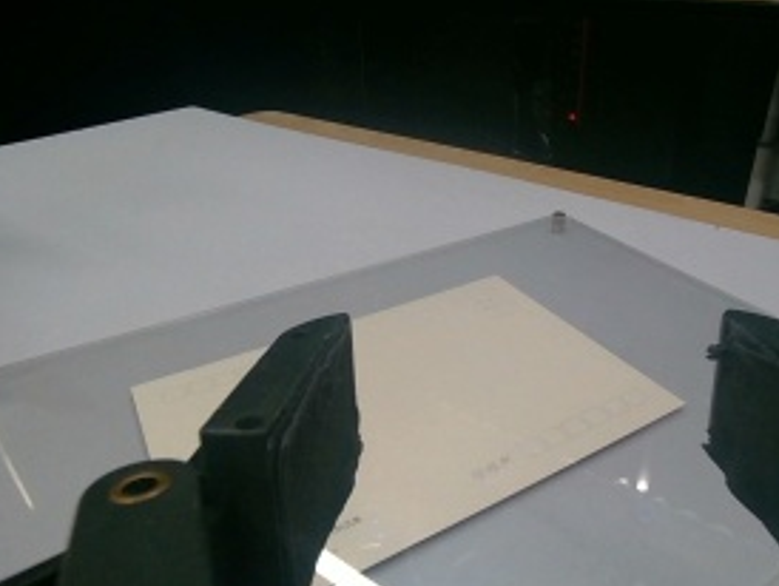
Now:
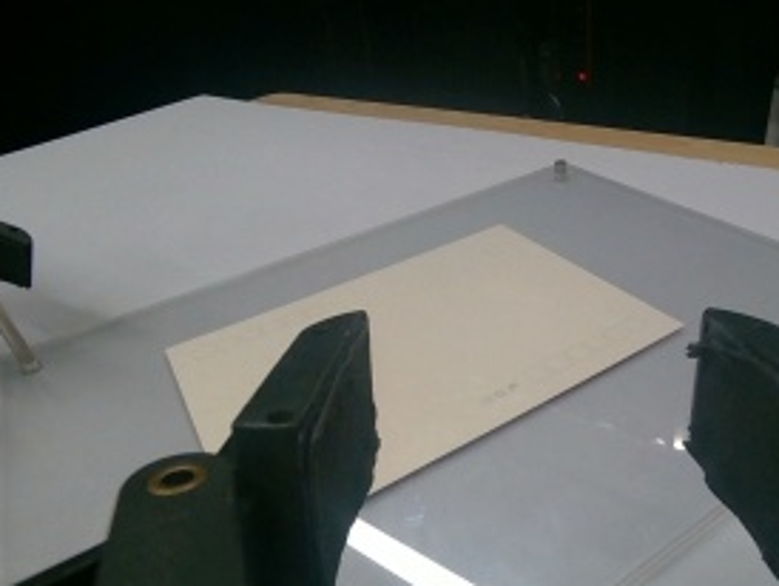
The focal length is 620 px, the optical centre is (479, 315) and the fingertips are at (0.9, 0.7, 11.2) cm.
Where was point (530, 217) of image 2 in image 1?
[526, 270]
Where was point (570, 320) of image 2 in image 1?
[567, 387]
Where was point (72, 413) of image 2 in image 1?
[20, 455]
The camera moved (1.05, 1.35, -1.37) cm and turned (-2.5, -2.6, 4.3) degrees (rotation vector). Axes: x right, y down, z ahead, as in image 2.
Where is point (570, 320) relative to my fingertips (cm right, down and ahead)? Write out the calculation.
Match in image 1: (567, 387)
Lens distortion: small
Corrected for the turn = (567, 387) rotated by (2.5, 2.6, -4.3) degrees = (600, 352)
Parallax in y = 352 - 320 = 32 px
Pixels from centre = 352 - 315 = 37 px
Depth = (focal length * move down - pixels from centre * move ahead) / parallax = (620 * 1.35 - 37 * (-1.37)) / 32 = (837 - (-50.69)) / 32 = 887.69 / 32 = 27.7 cm
Right of the camera = (x - centre x) * depth / focal length = (570 - 479) * 27.7 / 620 = 4.1 cm
Down from the camera = (y - centre y) * depth / focal length = (320 - 315) * 27.7 / 620 = 0.2 cm
From the fingertips = (right, down, depth) - fingertips = (4.1, 0.2, 27.7) - (0.9, 0.7, 11.2) = (3.2, -0.5, 16.5) cm
If I closed now, would that point be between the fingertips? no
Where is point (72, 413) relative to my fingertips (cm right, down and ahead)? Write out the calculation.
Match in image 1: (20, 455)
Lens distortion: small
Corrected for the turn = (20, 455) rotated by (2.5, 2.6, -4.3) degrees = (76, 454)
Parallax in y = 454 - 413 = 41 px
Pixels from centre = 454 - 315 = 139 px
Depth = (focal length * move down - pixels from centre * move ahead) / parallax = (620 * 1.35 - 139 * (-1.37)) / 41 = (837 - (-190.43)) / 41 = 1027.43 / 41 = 25.1 cm
Right of the camera = (x - centre x) * depth / focal length = (72 - 479) * 25.1 / 620 = -16.5 cm
Down from the camera = (y - centre y) * depth / focal length = (413 - 315) * 25.1 / 620 = 4.0 cm
From the fingertips = (right, down, depth) - fingertips = (-16.5, 4.0, 25.1) - (0.9, 0.7, 11.2) = (-17.4, 3.3, 13.9) cm
If I closed now, would that point be between the fingertips? no
